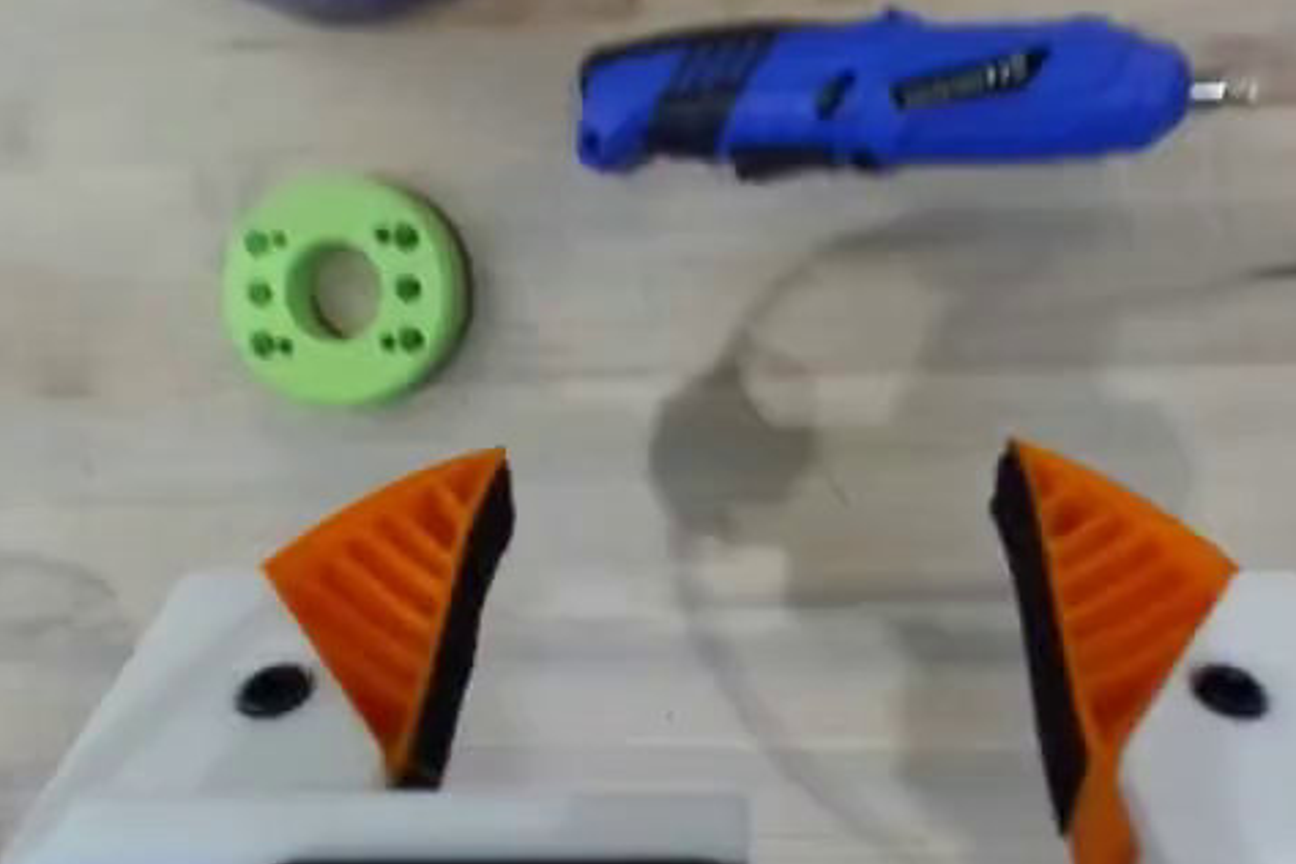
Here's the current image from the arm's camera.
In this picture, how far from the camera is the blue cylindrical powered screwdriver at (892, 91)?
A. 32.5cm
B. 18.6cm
A
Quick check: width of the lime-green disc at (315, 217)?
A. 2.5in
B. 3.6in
B
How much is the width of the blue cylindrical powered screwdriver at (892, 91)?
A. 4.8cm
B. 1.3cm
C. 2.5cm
A
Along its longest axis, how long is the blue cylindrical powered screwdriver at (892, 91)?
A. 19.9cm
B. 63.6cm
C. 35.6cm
A
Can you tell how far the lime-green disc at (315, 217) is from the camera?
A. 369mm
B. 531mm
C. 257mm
A
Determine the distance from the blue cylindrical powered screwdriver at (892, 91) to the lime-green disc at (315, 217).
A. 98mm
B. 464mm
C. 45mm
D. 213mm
D
